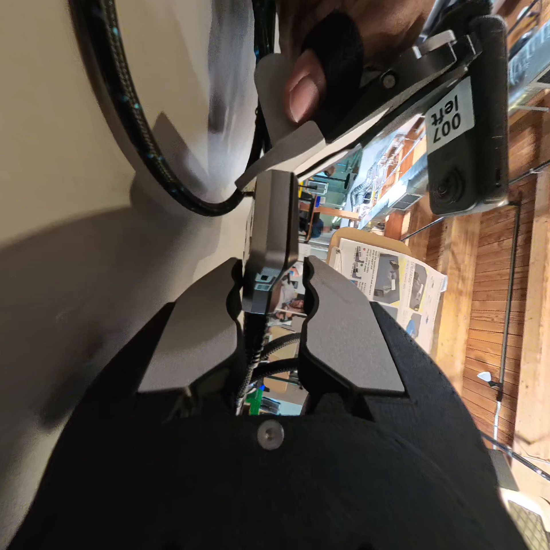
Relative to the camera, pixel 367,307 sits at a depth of 0.090 meters.
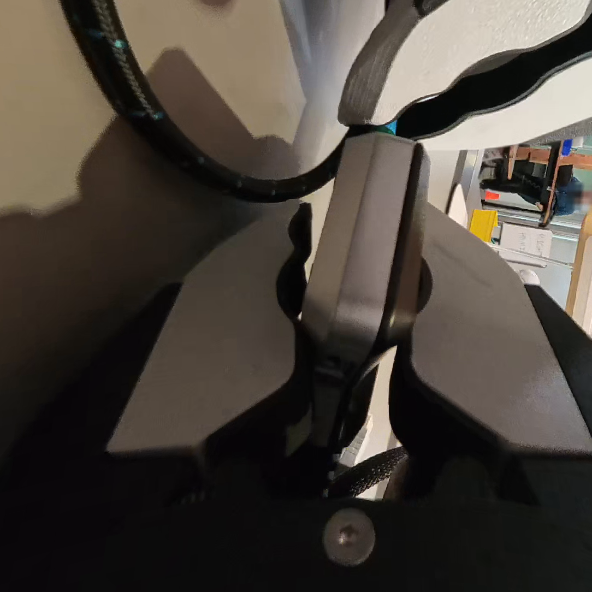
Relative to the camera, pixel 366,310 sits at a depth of 0.067 meters.
